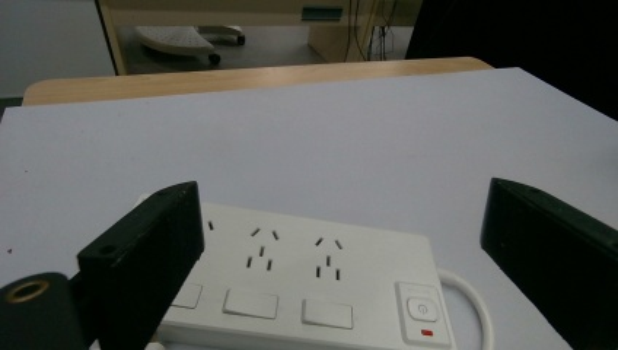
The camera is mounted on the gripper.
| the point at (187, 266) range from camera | 8.8 cm |
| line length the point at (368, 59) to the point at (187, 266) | 179.4 cm |
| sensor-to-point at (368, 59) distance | 171.9 cm |
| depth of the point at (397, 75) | 54.9 cm |
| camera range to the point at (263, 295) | 18.3 cm |
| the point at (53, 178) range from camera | 25.2 cm |
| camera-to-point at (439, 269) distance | 23.9 cm |
